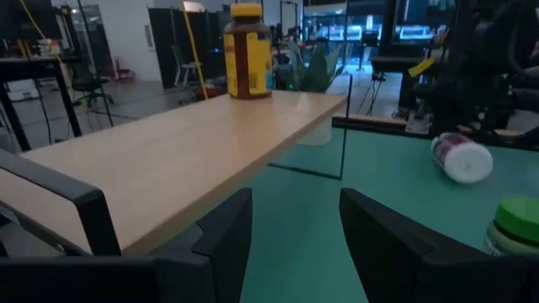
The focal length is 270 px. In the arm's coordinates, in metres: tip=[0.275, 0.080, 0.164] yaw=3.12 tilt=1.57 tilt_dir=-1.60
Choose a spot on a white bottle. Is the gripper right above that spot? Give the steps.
White bottle: pixel (463, 156)
Where the gripper would land: (297, 257)
Gap right in the picture: about 0.280 m
Gap up in the picture: about 0.290 m
Picture right, in the arm's axes = (cos(yaw), sin(yaw)) = (cos(3.12), sin(3.12)) = (-1.000, 0.022)
Picture up, in the arm's axes = (-sin(yaw), cos(yaw)) = (-0.022, -1.000)
Move = gap right * picture right + gap up * picture up = 0.280 * (-1.000, 0.022) + 0.290 * (-0.022, -1.000) = (-0.286, -0.284) m
Goal = tip + move = (0.275, 0.080) + (-0.286, -0.284) = (-0.011, -0.204) m
Distance to move = sqrt((-0.286)^2 + (-0.284)^2) = 0.403 m
Lined up (within 0.02 m)? 0.403 >= 0.02, so no
